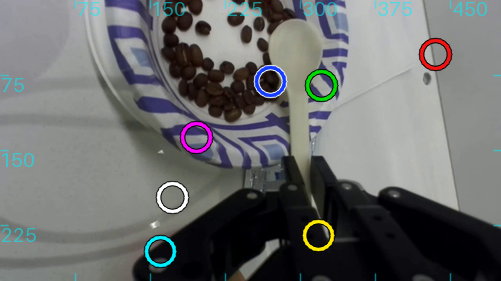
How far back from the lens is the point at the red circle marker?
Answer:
It's 292mm away.
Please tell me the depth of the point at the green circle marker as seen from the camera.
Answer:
Depth: 196mm.
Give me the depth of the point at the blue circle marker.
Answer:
202mm, roughly.
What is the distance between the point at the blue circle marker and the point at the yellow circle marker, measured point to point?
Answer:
That's roughly 134mm.
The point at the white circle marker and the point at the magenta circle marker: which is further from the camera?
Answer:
That's the point at the white circle marker.
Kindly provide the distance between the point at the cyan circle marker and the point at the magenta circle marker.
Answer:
It's about 80mm.
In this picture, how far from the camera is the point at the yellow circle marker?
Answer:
Approximately 89mm.
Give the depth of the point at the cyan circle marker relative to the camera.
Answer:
Around 89mm.
